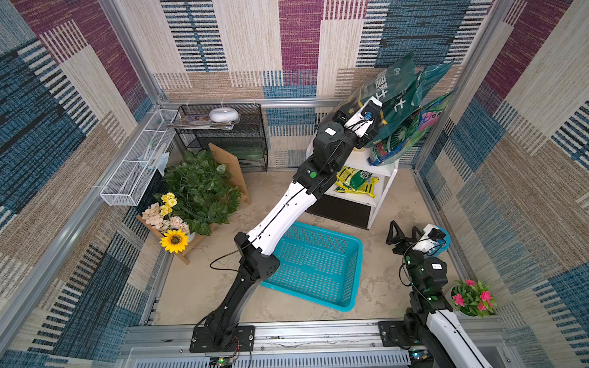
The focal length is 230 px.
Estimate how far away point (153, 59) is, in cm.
82.8
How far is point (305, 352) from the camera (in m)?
0.731
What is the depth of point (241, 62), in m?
0.841
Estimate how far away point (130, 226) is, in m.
0.796
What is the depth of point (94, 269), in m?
0.650
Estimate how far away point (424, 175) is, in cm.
121.3
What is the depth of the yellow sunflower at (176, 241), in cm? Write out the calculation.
True size ≈ 7.3 cm
Opposite edges: (167, 232), (184, 250)
Size in pixels = sqrt((184 - 167)^2 + (250 - 232)^2) = 25 px
Distance = focal length * true size / size in pixels = 230 * 7.3 / 25 = 67.2 cm
